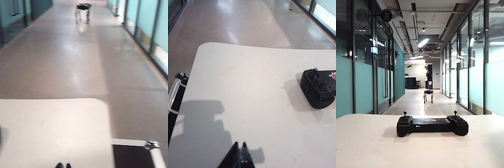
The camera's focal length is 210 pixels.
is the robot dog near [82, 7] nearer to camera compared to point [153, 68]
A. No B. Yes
A
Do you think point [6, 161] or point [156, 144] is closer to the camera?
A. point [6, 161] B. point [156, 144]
A
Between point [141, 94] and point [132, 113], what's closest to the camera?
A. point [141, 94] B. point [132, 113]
B
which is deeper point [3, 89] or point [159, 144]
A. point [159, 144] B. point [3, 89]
B
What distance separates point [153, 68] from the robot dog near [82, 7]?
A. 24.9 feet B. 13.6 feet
B
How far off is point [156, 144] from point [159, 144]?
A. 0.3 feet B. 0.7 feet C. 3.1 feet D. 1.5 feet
C
